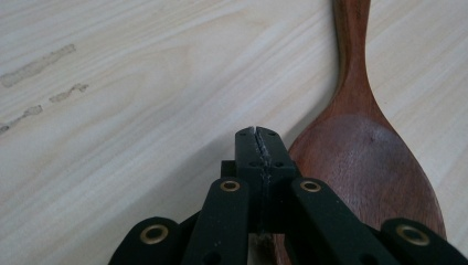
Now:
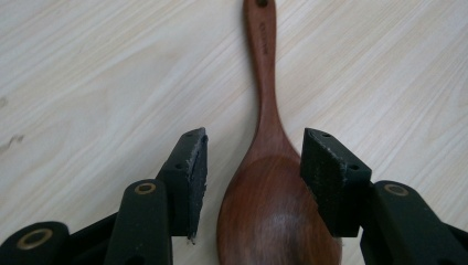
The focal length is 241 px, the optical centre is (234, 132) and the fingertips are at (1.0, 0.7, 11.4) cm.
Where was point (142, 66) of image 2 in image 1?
[229, 29]
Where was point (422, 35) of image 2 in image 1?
out of view
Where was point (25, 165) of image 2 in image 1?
[84, 118]
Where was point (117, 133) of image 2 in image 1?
[199, 92]
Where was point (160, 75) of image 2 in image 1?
[248, 39]
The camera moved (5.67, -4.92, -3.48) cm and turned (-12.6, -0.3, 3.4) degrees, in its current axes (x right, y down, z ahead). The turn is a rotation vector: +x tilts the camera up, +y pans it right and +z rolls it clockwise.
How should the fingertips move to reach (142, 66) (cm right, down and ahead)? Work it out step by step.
In image 1: (229, 29)
Lens distortion: small
With the camera's turn undone = (229, 29) rotated by (12.6, 0.3, -3.4) degrees = (221, -41)
Parallax in y = -41 − 66 = -107 px
Pixels from centre = -41 − 132 = -173 px
Depth = (focal length × move down − pixels from centre × move ahead) / parallax = (241 × (-4.92) − (-173) × (-3.48)) / (-107) = (-1185.72 − 602.04) / (-107) = -1787.76 / (-107) = 16.7 cm
Right of the camera = (x − centre x) × depth / focal length = (142 − 234) × 16.7 / 241 = -6.4 cm
Down from the camera = (y − centre y) × depth / focal length = (66 − 132) × 16.7 / 241 = -4.6 cm
Offset = (right, down, depth) − fingertips = (-6.4, -4.6, 16.7) − (1.0, 0.7, 11.4) = (-7.4, -5.3, 5.3) cm
If I closed now, would that point be between the fingertips? no
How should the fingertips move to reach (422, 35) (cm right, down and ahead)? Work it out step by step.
In image 1: out of view, so can't triangulate
Depth ≈ 19.1 cm
Right of the camera ≈ 15.1 cm
Down from the camera ≈ -7.8 cm
Offset = (right, down, depth) − fingertips = (15.1, -7.8, 19.1) − (1.0, 0.7, 11.4) = (14.1, -8.5, 7.7) cm
If I closed now, would that point be between the fingertips? no
